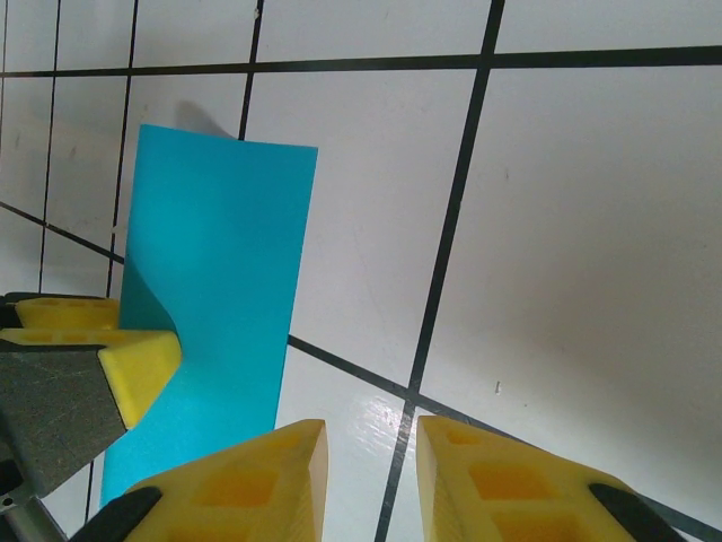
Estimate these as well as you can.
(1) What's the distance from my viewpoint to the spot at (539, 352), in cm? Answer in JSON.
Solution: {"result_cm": 11.6}
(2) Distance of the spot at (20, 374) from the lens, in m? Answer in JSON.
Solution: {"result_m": 0.148}
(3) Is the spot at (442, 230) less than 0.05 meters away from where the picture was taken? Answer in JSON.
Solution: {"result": false}
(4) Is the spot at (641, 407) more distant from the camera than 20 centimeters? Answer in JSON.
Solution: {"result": false}
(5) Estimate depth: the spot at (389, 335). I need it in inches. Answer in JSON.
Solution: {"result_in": 5.6}
